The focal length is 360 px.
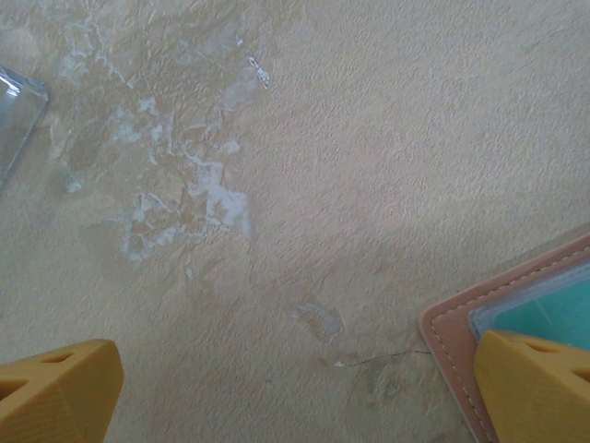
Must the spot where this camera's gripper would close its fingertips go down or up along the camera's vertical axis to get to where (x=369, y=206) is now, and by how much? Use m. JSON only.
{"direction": "up", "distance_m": 0.038}

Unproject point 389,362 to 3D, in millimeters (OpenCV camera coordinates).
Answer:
(27, 39, 99)

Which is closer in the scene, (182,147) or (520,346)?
(520,346)

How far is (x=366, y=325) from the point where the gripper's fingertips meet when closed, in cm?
2.2

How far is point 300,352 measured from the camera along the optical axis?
10.2 cm

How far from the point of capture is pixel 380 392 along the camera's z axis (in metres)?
0.098

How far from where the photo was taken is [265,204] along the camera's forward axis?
108 mm

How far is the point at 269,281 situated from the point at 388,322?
3.5 cm

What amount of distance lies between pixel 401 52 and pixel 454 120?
0.027 metres

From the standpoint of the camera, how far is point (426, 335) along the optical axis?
98 mm

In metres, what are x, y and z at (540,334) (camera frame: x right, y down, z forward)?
(0.064, 0.030, 0.091)

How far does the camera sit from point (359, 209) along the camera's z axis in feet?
0.343

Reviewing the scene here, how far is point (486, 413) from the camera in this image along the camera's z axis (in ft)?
0.307

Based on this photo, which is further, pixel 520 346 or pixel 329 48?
pixel 329 48

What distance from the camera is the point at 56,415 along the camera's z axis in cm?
7.1

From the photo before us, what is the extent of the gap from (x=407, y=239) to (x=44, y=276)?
0.112m

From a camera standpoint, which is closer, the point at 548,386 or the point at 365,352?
the point at 548,386

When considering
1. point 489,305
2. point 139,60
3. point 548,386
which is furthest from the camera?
point 139,60

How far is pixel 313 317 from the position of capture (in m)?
0.102

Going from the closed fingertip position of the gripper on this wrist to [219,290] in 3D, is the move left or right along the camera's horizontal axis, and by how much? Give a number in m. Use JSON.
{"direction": "left", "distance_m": 0.022}

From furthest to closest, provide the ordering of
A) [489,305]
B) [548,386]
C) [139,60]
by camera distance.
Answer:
[139,60] > [489,305] > [548,386]

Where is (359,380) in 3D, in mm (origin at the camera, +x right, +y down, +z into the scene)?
(19, 45, 99)

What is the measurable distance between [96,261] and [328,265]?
0.072 m

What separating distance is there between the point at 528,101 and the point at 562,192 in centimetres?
2.8

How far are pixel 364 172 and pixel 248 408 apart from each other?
75 mm

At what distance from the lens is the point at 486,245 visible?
0.326ft

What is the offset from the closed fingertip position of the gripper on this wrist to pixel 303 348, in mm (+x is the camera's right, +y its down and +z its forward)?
(3, 2, 8)
